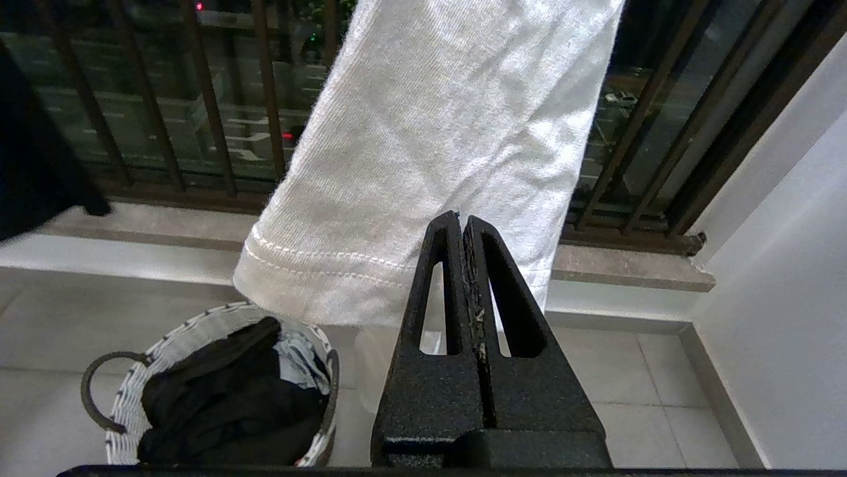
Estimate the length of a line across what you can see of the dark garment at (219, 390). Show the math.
Real size ≈ 30.0 cm
Edges: (143, 390), (319, 391)
Size in pixels = √((319 − 143)² + (391 − 390)²) = 176 px
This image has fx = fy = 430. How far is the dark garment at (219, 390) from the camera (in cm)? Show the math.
Depth = focal length × real size / size in pixels = 430 × 30.0 / 176 = 73.3 cm
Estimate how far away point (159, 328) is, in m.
1.131
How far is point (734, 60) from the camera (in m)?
0.826
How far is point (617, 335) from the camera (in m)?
1.281
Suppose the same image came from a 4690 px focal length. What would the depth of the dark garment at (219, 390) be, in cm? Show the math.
Depth = focal length × real size / size in pixels = 4690 × 30.0 / 176 = 799.4 cm
